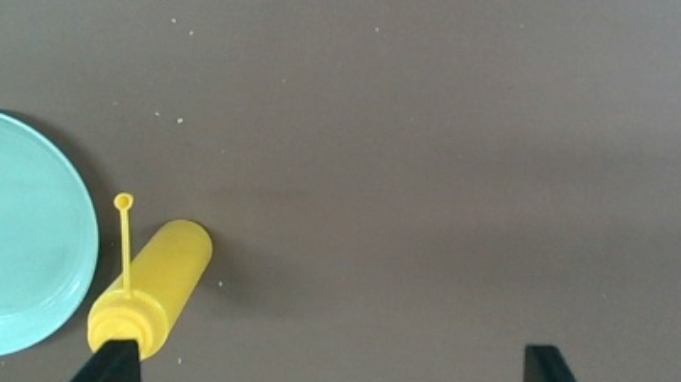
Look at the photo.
1. How far apart sideways are the gripper tips and the yellow squeeze bottle, and in what direction?
Left by 0.127 m.
2. In the direction the gripper is pointing, how far off is the yellow squeeze bottle?
~0.205 m.
